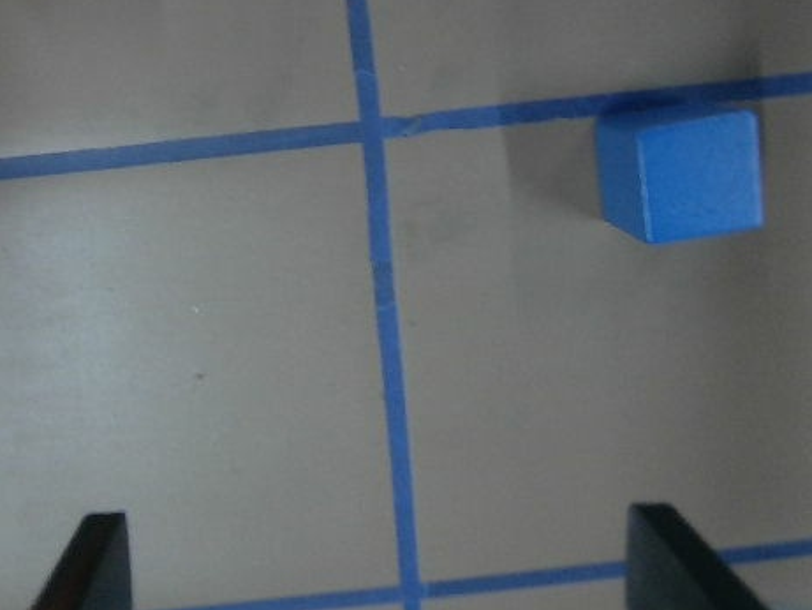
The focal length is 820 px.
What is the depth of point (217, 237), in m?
0.384
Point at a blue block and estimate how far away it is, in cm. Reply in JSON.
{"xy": [679, 168], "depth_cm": 33.5}
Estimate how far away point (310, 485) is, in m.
0.413
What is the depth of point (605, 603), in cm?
43.4
